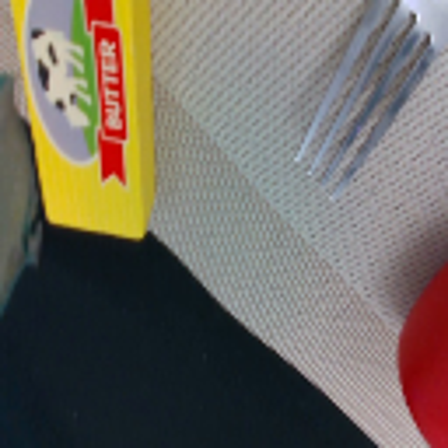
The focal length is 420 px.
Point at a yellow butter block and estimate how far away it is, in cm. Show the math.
Position in the image: (85, 64)
Edges: (34, 120), (153, 116)
Size in pixels = √((153 - 34)² + (120 - 116)²) = 119 px
Real size ≈ 3.5 cm
Depth = focal length · real size / size in pixels = 420 · 3.5 / 119 = 12.4 cm
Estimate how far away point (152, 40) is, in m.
0.129
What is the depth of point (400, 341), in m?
0.160
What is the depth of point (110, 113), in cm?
12.8
